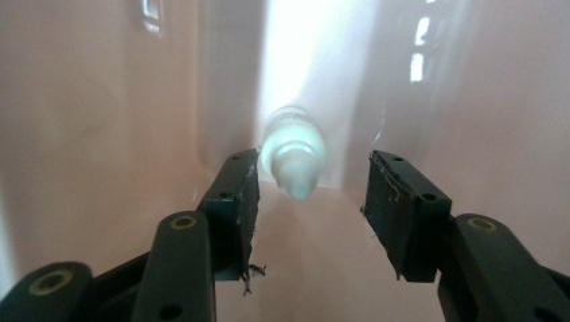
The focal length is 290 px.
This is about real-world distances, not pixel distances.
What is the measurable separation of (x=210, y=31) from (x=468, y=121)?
0.506ft

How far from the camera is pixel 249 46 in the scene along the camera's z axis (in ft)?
0.512

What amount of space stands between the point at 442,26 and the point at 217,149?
142 millimetres

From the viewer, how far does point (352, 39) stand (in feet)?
0.507

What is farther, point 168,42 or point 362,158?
point 362,158

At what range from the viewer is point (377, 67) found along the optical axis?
0.160m

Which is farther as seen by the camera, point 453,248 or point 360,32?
point 360,32

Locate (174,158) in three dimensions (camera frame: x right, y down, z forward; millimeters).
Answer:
(-67, -1, 178)

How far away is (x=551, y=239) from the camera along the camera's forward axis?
0.200m

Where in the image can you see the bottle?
(293, 152)

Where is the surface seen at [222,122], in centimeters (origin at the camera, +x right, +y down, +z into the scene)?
(-3.6, -2.2, 17.2)

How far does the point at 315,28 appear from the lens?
0.501 ft

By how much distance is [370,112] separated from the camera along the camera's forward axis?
170 millimetres

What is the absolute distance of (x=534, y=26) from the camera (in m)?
0.151

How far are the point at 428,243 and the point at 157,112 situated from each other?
0.150 metres

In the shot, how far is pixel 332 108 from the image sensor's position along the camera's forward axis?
0.169 meters

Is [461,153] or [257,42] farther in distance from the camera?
[461,153]

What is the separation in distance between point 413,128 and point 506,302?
0.138m
